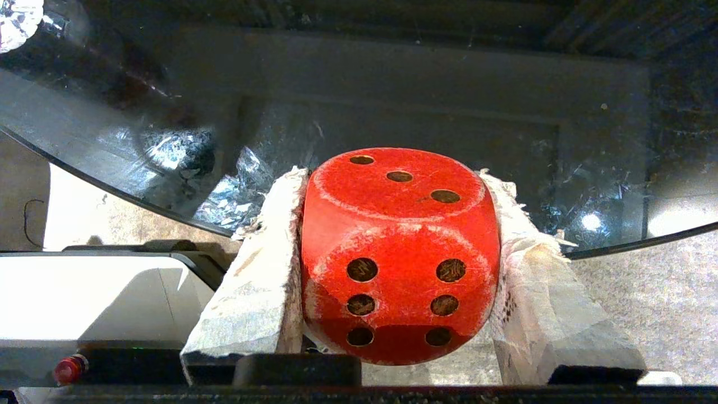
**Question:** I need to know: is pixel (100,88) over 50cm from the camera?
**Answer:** No

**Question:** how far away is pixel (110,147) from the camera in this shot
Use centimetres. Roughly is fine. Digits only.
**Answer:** 21

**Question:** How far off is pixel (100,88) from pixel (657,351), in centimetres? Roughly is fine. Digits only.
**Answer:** 81

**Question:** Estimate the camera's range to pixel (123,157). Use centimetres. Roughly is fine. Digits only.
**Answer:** 21

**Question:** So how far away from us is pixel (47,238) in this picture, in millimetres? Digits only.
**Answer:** 666

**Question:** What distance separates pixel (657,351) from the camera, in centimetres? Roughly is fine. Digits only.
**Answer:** 58

